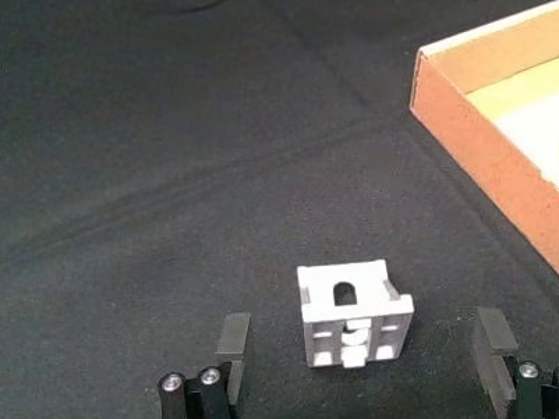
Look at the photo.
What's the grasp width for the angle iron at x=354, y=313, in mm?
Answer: About 35mm across.
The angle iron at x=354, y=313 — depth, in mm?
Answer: Close to 170mm.
